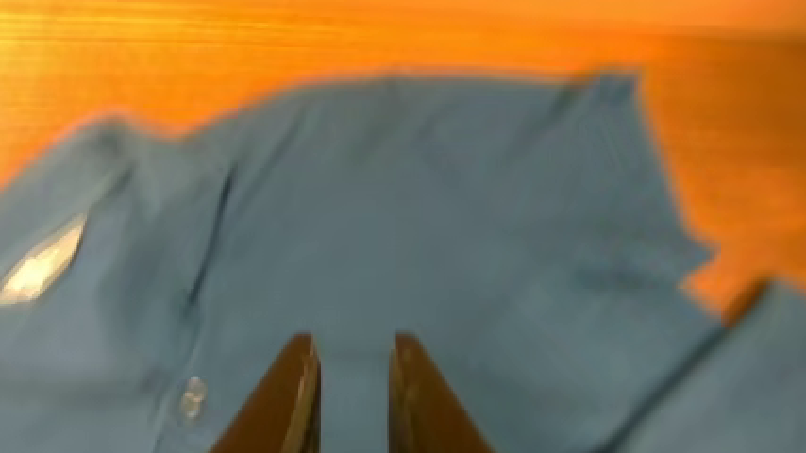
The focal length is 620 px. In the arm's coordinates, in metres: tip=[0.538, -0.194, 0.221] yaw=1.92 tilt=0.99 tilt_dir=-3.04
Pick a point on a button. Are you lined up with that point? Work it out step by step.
Button: pixel (193, 395)
Spot straight below the gripper: (182, 435)
Error right in the image ≈ 0.003 m
Error up in the image ≈ 0.017 m
Image right, in the arm's axes = (cos(yaw), sin(yaw)) = (cos(1.92), sin(1.92)) = (-0.342, 0.940)
Image up, in the arm's axes = (-sin(yaw), cos(yaw)) = (-0.940, -0.342)
Move = error right * image right + error up * image up = 0.003 * (-0.342, 0.940) + 0.017 * (-0.940, -0.342) = (-0.017, -0.003) m
New position = tip + move = (0.538, -0.194) + (-0.017, -0.003) = (0.521, -0.197) m
Distance to move = sqrt((-0.017)^2 + (-0.003)^2) = 0.017 m
Lined up (within 0.02 m)? 0.017 < 0.02, so yes
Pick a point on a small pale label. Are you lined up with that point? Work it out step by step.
Small pale label: pixel (38, 265)
Spot straight below the gripper: (182, 435)
Error right in the image ≈ -0.077 m
Error up in the image ≈ 0.072 m
Image right, in the arm's axes = (cos(yaw), sin(yaw)) = (cos(1.92), sin(1.92)) = (-0.342, 0.940)
Image up, in the arm's axes = (-sin(yaw), cos(yaw)) = (-0.940, -0.342)
Move = error right * image right + error up * image up = -0.077 * (-0.342, 0.940) + 0.072 * (-0.940, -0.342) = (-0.041, -0.097) m
New position = tip + move = (0.538, -0.194) + (-0.041, -0.097) = (0.497, -0.291) m
Distance to move = sqrt((-0.041)^2 + (-0.097)^2) = 0.105 m
Lined up (within 0.02 m)? 0.105 >= 0.02, so no
